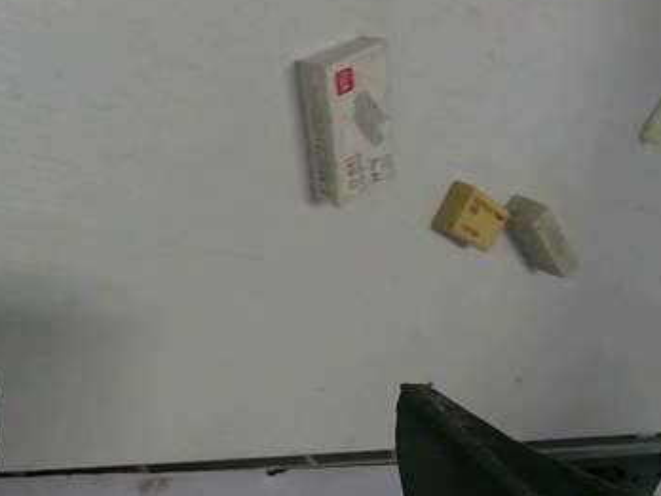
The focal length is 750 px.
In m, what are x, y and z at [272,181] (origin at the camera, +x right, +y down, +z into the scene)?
(-0.022, -0.025, 0.285)

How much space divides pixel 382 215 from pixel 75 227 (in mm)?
140

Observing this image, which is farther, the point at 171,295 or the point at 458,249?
the point at 458,249

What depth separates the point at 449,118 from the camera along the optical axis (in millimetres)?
335

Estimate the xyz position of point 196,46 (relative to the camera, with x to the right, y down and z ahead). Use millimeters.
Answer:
(-44, -65, 245)

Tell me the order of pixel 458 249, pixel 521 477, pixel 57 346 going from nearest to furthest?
1. pixel 521 477
2. pixel 57 346
3. pixel 458 249

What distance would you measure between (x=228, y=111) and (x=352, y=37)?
57 millimetres

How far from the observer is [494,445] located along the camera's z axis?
10.8 cm

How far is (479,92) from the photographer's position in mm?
341

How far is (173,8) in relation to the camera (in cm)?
23.6

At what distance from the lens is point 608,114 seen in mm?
410

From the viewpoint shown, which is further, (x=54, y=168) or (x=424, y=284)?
(x=424, y=284)

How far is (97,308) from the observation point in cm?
25.4

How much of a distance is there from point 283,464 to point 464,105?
182mm

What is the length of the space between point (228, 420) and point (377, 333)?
0.08m

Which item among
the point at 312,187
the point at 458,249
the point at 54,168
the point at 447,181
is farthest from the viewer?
the point at 458,249

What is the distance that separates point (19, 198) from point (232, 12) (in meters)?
0.09

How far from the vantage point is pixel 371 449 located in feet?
1.27

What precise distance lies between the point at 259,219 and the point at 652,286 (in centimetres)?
32.8

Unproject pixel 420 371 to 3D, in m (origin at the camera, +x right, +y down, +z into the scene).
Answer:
(0.045, 0.063, 0.388)

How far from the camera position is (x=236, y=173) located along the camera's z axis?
0.27 metres

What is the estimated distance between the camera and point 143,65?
9.27 inches
